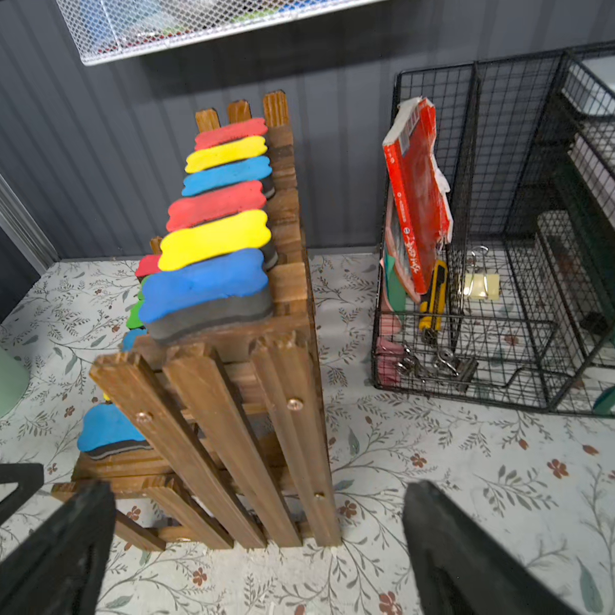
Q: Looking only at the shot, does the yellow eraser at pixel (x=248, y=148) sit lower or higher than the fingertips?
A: higher
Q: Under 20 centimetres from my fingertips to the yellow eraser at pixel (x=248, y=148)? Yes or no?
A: no
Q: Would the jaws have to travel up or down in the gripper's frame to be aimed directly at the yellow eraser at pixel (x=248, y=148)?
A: up
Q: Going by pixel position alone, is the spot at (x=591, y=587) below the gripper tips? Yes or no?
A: yes
